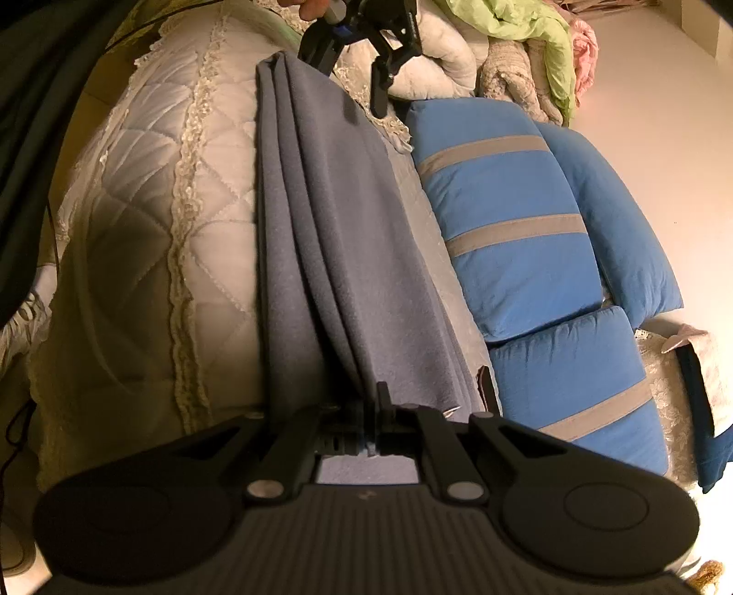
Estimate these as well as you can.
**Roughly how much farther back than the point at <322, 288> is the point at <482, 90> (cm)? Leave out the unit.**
59.0

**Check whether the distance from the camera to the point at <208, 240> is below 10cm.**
no

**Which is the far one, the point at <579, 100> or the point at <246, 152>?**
point at <579, 100>

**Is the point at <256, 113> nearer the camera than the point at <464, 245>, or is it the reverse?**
point at <256, 113>

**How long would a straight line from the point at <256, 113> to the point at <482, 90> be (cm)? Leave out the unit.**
79.2

